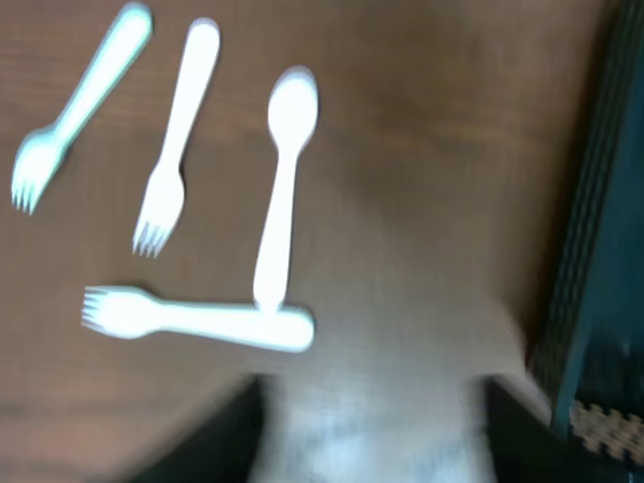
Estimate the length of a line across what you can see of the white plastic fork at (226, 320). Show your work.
True size ≈ 16.0 cm
Edge pixels: (83, 309), (313, 327)
Size in the image = √((313 - 83)² + (327 - 309)²) = 231 px
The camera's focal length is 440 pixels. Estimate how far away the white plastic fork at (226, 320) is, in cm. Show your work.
Depth = focal length · true size / size in the image = 440 · 16.0 / 231 = 30.5 cm
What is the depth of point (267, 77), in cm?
30.1
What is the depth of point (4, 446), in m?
0.29
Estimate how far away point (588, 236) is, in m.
0.24
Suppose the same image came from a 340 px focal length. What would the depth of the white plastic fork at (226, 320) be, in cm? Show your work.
Depth = focal length · true size / size in the image = 340 · 16.0 / 231 = 23.5 cm
